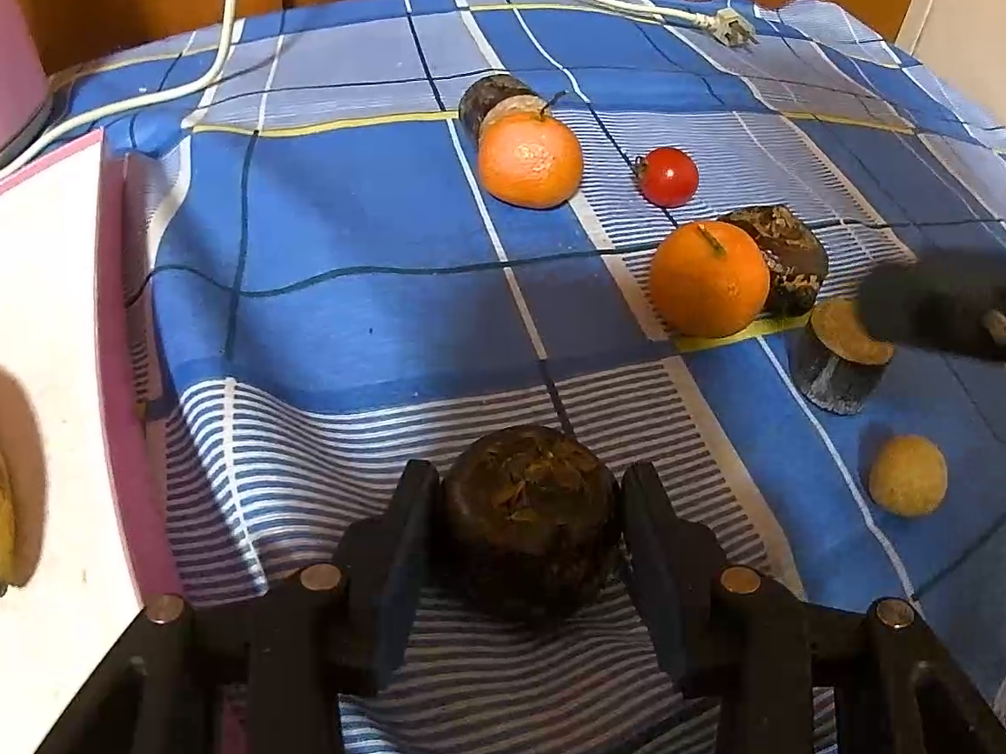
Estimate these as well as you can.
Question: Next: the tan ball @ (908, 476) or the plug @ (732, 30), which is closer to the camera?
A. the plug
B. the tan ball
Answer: B

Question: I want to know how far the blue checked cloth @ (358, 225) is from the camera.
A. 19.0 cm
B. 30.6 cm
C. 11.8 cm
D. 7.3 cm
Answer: A

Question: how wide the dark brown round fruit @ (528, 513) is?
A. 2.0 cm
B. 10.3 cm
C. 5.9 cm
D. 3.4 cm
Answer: D

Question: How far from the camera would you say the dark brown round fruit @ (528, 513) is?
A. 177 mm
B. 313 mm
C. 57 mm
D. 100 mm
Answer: D

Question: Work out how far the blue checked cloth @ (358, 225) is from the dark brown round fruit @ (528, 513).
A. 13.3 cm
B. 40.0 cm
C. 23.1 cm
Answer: A

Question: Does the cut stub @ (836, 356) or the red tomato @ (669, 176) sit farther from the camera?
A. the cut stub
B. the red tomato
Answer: B

